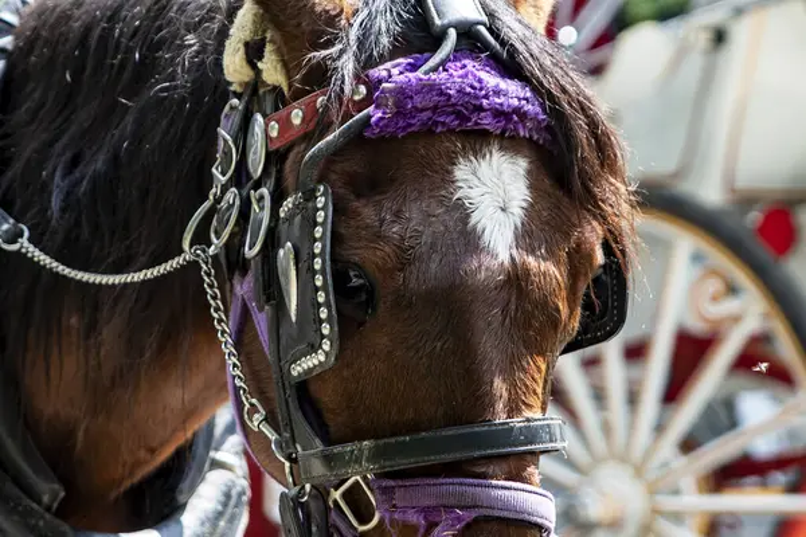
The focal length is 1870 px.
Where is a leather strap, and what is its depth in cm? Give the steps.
Position in the image: (430, 447)
Edge pixels: (301, 466), (562, 428)
Apparent size = sqrt((562 - 301)^2 + (466 - 428)^2) = 264 px
True size ≈ 22.3 cm
Depth = focal length * true size / apparent size = 1870 * 22.3 / 264 = 158.0 cm
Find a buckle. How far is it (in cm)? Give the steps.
Position in the image: (348, 512)
Edge pixels: (341, 485), (372, 528)
Apparent size = sqrt((372 - 341)^2 + (528 - 485)^2) = 53 px
True size ≈ 4.6 cm
Depth = focal length * true size / apparent size = 1870 * 4.6 / 53 = 162.3 cm
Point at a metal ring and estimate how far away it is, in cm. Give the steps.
Position in the image: (263, 223)
Edge pixels: (251, 258), (265, 188)
Apparent size = sqrt((265 - 251)^2 + (258 - 188)^2) = 71 px
True size ≈ 6.5 cm
Depth = focal length * true size / apparent size = 1870 * 6.5 / 71 = 171.2 cm
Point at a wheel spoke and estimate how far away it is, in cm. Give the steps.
Position in the image: (660, 351)
Edge pixels: (636, 461), (684, 240)
Apparent size = sqrt((684 - 636)^2 + (461 - 240)^2) = 226 px
True size ≈ 38.6 cm
Depth = focal length * true size / apparent size = 1870 * 38.6 / 226 = 319.4 cm
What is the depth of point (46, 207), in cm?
192.7
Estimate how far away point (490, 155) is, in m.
1.649
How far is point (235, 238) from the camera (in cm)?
176.3
